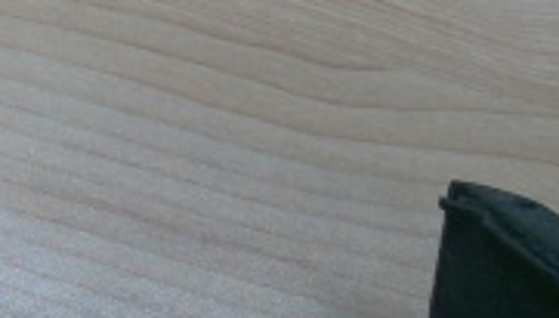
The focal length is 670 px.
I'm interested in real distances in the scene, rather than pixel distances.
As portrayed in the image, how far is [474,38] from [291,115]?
4.8 centimetres

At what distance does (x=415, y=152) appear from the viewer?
5.68 inches

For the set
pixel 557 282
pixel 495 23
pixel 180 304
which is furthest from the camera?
pixel 495 23

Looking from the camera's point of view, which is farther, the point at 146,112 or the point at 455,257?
the point at 146,112

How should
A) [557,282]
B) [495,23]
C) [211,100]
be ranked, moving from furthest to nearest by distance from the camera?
[495,23], [211,100], [557,282]

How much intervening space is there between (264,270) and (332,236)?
0.015 meters

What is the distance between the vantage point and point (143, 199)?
12.8 centimetres

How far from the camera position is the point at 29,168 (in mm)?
127

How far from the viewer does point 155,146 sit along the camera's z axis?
0.135m

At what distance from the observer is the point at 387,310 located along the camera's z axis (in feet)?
0.411

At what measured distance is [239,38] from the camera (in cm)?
15.3

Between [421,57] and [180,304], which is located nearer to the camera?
[180,304]

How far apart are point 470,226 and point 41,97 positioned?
90mm

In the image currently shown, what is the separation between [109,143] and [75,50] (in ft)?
0.084

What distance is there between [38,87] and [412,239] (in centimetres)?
8.2

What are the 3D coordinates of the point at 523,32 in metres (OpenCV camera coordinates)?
(0.054, -0.029, 0.166)

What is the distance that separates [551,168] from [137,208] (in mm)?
84

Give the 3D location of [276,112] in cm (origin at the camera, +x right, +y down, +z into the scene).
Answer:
(-0.1, -1.0, 14.4)

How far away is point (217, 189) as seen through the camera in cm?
13.2

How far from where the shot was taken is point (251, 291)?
123 millimetres

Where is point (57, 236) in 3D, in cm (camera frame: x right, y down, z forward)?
(-4.2, 1.5, 12.1)

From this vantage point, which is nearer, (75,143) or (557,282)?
(557,282)

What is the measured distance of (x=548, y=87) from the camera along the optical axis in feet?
0.520
